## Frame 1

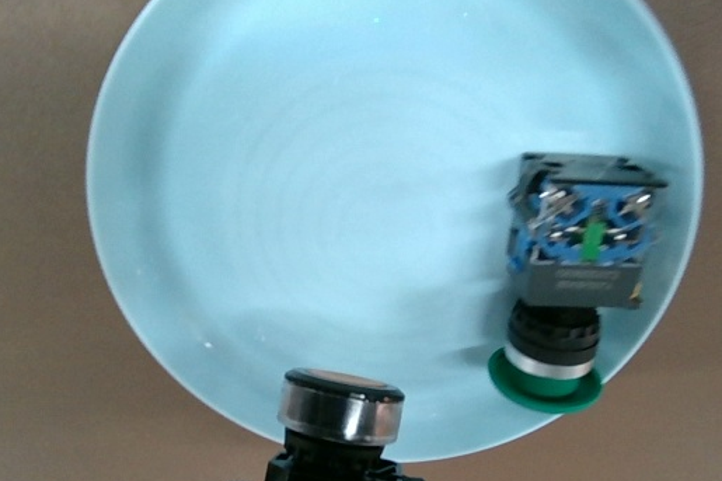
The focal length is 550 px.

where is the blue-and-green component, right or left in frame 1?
right
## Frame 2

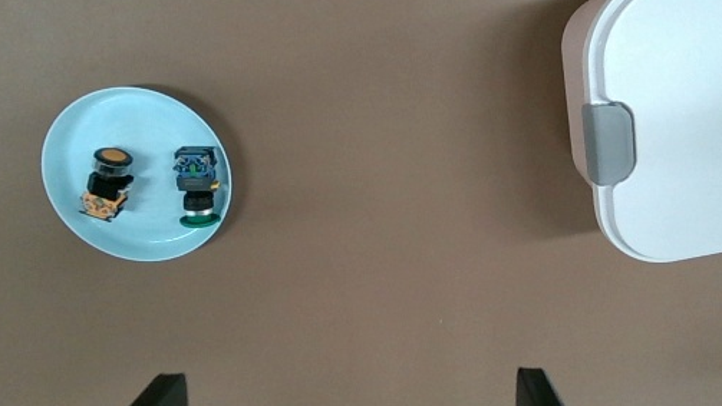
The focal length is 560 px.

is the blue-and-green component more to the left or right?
left
